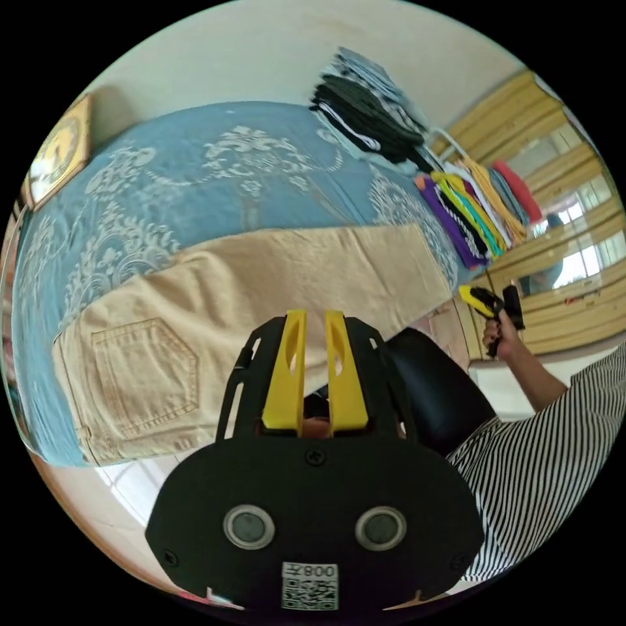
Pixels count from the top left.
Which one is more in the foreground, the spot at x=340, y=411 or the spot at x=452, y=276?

the spot at x=340, y=411

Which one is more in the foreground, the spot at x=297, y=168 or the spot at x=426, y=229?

the spot at x=297, y=168

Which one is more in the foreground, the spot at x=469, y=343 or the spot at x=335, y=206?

the spot at x=335, y=206

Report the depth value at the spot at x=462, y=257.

703 millimeters

